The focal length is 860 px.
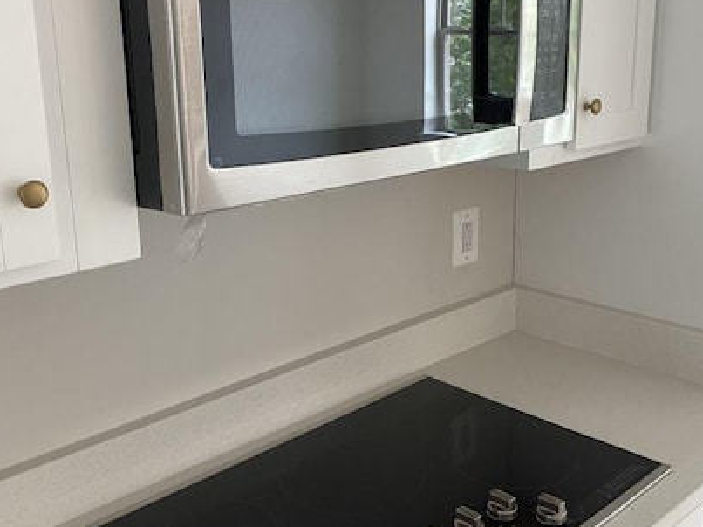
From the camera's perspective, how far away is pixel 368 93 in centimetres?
103

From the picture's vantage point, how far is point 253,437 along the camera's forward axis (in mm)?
1482

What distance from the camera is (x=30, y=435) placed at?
122 cm

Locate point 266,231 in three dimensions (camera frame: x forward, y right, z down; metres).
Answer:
(1.45, -0.14, -0.05)

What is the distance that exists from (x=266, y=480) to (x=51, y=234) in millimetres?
661

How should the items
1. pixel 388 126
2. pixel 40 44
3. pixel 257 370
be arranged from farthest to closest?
pixel 257 370
pixel 388 126
pixel 40 44

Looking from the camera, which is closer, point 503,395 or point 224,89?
point 224,89

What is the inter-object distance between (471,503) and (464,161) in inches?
20.2

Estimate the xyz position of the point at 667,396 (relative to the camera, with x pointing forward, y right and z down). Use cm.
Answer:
(163, 60, 25)

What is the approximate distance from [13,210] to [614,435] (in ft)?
3.57

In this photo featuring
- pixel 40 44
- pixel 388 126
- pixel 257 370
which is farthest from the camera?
pixel 257 370

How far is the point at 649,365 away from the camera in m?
1.73

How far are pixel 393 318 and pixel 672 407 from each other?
0.54m

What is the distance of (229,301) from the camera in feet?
4.68

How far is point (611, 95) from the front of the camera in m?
1.49

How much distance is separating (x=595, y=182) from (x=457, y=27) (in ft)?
2.46

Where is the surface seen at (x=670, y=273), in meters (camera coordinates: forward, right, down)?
(1.67, 0.62, 0.02)

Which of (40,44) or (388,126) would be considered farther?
(388,126)

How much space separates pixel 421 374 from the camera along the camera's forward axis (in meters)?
1.75

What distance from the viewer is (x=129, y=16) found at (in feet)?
2.87

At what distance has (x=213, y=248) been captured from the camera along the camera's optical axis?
1379 mm

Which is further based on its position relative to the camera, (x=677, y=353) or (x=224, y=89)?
(x=677, y=353)

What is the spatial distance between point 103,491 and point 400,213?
0.74m
